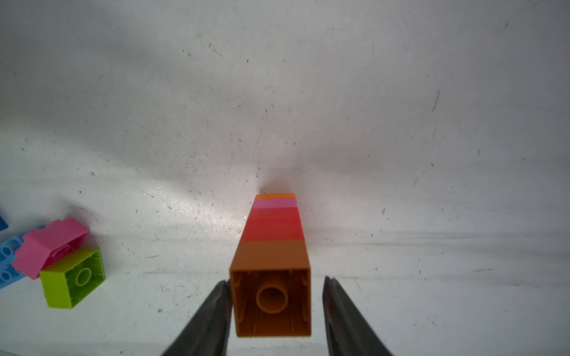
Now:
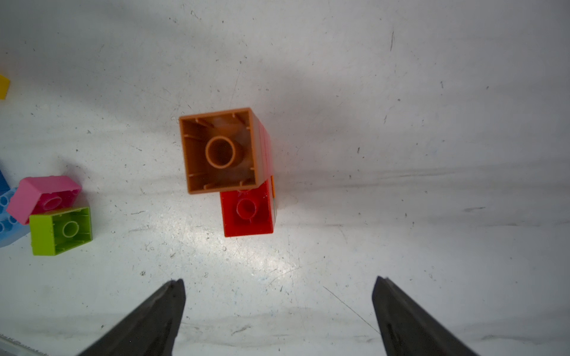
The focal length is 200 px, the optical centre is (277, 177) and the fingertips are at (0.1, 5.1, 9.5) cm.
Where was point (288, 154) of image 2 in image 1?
[311, 210]
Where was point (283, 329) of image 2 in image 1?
out of view
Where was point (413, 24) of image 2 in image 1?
[462, 84]
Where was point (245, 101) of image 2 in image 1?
[269, 153]
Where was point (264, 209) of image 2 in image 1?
[297, 298]
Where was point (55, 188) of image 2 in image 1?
[64, 240]
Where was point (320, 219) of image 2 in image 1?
[338, 272]
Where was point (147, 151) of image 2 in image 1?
[160, 198]
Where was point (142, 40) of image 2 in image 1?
[150, 74]
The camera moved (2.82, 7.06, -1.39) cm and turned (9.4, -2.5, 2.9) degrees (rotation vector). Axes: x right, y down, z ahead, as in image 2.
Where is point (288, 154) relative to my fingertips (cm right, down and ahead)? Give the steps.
Match in image 1: (311, 210)
Lens distortion: small
Without the rotation = (311, 210) rotated by (-9.4, 2.5, -2.9) degrees = (324, 243)
Disparity in y = 243 − 154 = 89 px
Pixels from centre = 243 − 177 = 66 px
Depth = (focal length × move down − pixels from centre × move ahead) ÷ disparity = (200 × 7.06 − 66 × (-1.39)) ÷ 89 = (1412 − (-91.74)) ÷ 89 = 1503.74 ÷ 89 = 16.9 cm
Right of the camera = (x − centre x) × depth ÷ focal length = (288 − 277) × 16.9 ÷ 200 = 0.9 cm
Down from the camera = (y − centre y) × depth ÷ focal length = (154 − 177) × 16.9 ÷ 200 = -1.9 cm
Offset = (right, down, depth) − fingertips = (0.9, -1.9, 16.9) − (0.1, 5.1, 9.5) = (0.8, -7.0, 7.4) cm
Would closing now pinch that exact spot? no
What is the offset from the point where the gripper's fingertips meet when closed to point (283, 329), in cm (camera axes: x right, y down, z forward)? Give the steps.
Match in image 1: out of view, so can't triangulate
Depth by eye ≈ 18.3 cm
Right of the camera ≈ 0.5 cm
Down from the camera ≈ 13.0 cm
Offset = (right, down, depth) − fingertips = (0.5, 13.0, 18.3) − (0.1, 5.1, 9.5) = (0.4, 7.9, 8.8) cm
Would closing now pinch that exact spot? no
